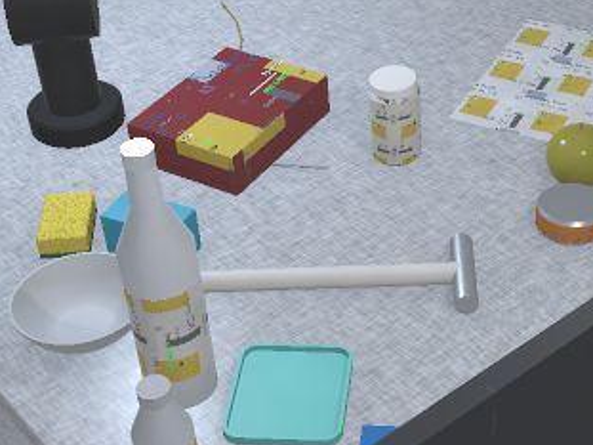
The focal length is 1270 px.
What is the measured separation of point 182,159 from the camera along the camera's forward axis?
1619 millimetres

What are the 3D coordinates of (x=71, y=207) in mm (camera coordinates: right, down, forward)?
(-271, -19, 1558)

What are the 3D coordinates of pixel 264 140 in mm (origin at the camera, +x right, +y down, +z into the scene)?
(-41, -104, 1612)

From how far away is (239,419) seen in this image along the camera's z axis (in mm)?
1295

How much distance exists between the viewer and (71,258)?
1456 millimetres

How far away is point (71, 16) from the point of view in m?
1.61

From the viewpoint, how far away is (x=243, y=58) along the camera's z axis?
1.75 metres

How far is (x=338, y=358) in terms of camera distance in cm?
135.2

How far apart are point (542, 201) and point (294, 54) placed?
1.737 feet

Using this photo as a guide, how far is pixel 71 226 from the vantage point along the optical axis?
1528 mm

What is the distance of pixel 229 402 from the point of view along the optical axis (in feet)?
4.28

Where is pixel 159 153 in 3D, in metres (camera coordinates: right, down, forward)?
(-0.175, -0.088, 1.638)

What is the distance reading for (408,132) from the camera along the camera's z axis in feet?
5.21
